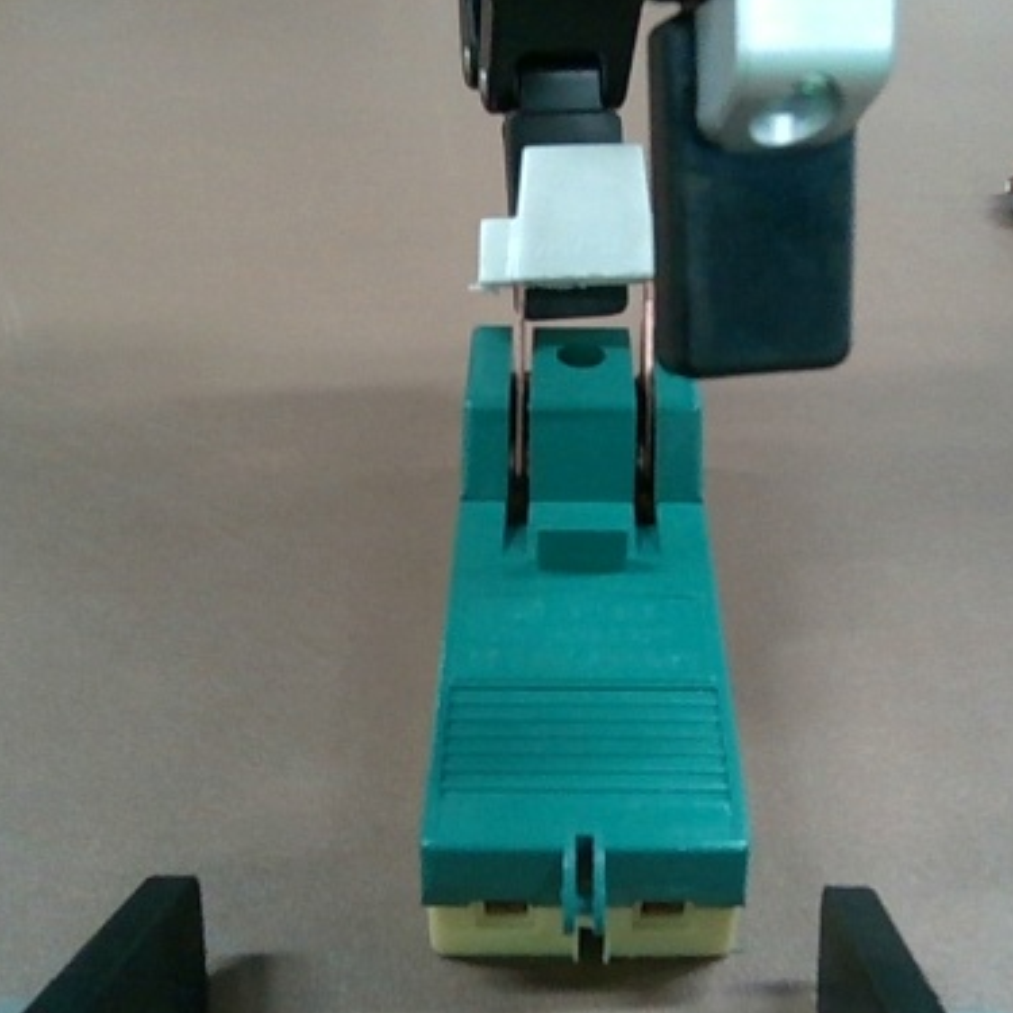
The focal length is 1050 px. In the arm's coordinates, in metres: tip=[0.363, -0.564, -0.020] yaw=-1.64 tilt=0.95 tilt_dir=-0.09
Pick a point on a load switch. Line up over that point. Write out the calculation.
Load switch: at (584, 671)
Spot straight below the gripper: (510, 945)
Error right in the picture ≈ 0.011 m
Error up in the picture ≈ 0.023 m
Picture right, in the arm's axes = (cos(yaw), sin(yaw)) = (cos(-1.64), sin(-1.64)) = (-0.069, -0.998)
Picture up, in the arm's axes = (-sin(yaw), cos(yaw)) = (0.998, -0.069)
Move = error right × picture right + error up × picture up = 0.011 × (-0.069, -0.998) + 0.023 × (0.998, -0.069) = (0.022, -0.013) m
New position = tip + move = (0.363, -0.564) + (0.022, -0.013) = (0.385, -0.577) m
Distance to move = √(0.022² + (-0.013)²) = 0.026 m
Lined up already (within 0.02 m)? 0.026 ≥ 0.02, so no
